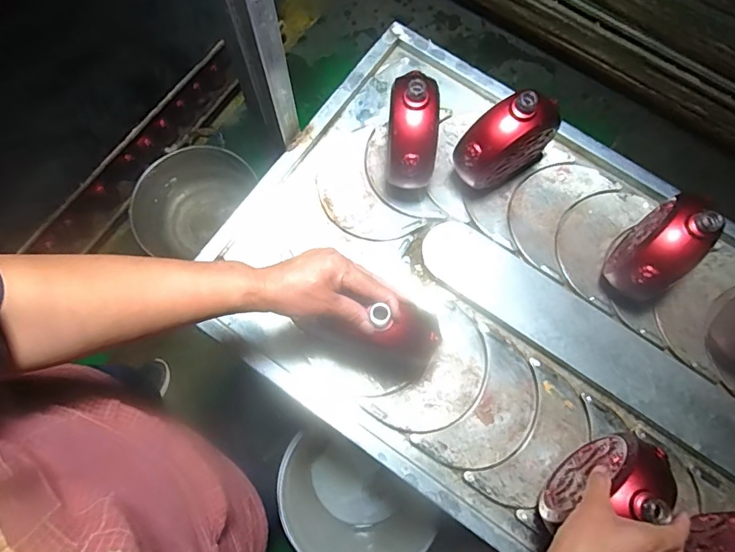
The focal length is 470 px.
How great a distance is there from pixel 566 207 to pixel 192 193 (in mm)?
994

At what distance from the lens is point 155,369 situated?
1.235m

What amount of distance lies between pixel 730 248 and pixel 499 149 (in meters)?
0.367

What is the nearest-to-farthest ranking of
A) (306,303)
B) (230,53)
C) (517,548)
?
(306,303) < (517,548) < (230,53)

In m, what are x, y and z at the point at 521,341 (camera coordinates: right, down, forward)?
(0.203, 0.087, 0.620)

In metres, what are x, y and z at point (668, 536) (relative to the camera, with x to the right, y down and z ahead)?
(0.265, 0.229, 0.413)

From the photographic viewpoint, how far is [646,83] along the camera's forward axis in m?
1.368

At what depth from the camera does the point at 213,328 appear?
1.965 feet

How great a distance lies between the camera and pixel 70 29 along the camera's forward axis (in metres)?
1.179

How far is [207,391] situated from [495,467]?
0.888m

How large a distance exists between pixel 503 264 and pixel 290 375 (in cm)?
32.0

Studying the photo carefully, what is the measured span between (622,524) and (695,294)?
36.4 centimetres

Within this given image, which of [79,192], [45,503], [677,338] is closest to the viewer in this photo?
[45,503]

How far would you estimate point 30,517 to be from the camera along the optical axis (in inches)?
9.70

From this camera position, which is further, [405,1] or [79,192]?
[405,1]

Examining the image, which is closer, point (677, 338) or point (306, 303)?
point (306, 303)

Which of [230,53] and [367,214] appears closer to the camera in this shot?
[367,214]

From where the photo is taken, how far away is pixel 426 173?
0.588 metres

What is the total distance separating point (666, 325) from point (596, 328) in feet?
0.348

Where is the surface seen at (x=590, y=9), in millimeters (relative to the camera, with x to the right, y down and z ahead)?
(624, -746, 1313)

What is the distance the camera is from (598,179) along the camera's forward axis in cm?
67.0

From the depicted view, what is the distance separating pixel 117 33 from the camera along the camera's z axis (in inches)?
47.48

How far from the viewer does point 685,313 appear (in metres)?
0.627
